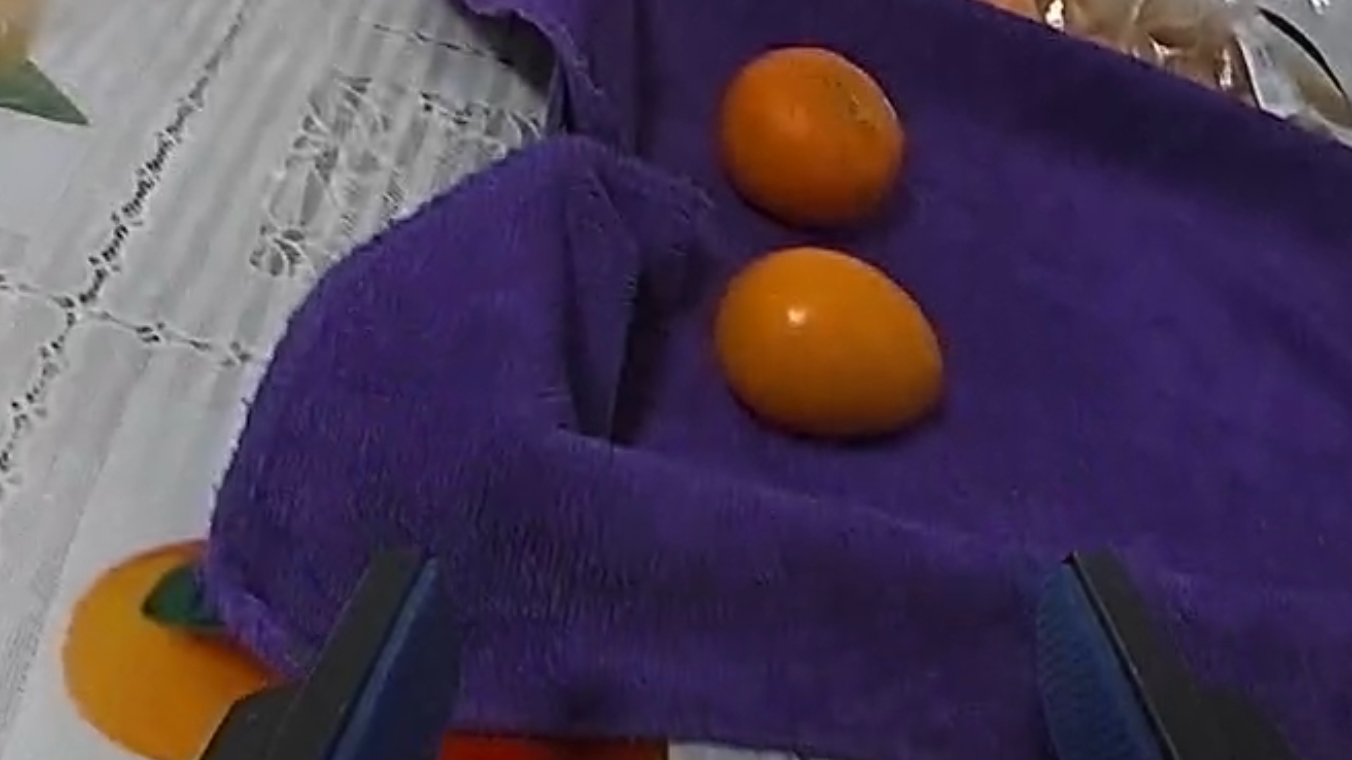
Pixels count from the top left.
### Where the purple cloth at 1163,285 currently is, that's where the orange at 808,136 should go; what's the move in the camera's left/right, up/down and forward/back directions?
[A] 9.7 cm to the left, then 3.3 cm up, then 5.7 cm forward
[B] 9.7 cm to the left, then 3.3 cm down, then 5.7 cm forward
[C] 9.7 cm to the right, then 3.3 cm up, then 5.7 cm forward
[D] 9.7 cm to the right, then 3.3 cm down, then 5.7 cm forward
D

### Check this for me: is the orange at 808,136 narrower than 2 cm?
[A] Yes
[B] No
B

